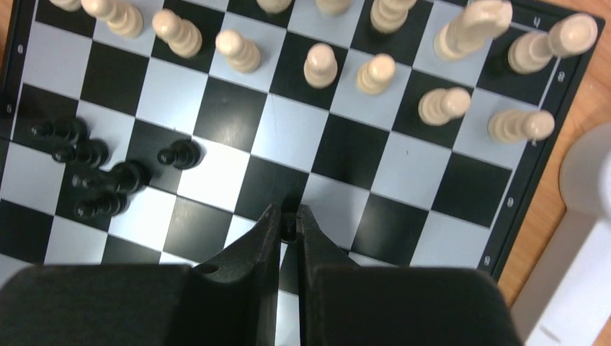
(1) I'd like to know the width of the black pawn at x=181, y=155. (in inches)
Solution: 0.6 in
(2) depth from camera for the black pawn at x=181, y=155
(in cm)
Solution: 15.0 cm
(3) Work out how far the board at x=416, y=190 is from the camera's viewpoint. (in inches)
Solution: 6.1 in
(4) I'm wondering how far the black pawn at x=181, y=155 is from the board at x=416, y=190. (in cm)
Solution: 11.7 cm
